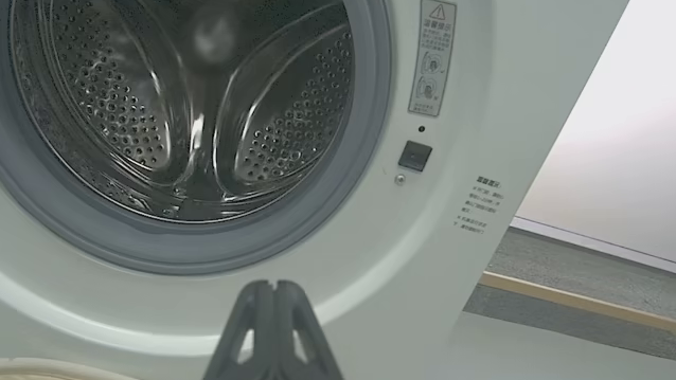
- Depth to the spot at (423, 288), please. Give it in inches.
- approximately 18 in
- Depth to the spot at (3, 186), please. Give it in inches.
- approximately 16 in
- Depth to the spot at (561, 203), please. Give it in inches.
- approximately 60 in
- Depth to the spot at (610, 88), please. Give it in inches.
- approximately 54 in
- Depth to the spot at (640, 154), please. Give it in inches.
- approximately 58 in
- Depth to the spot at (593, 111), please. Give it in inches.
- approximately 55 in
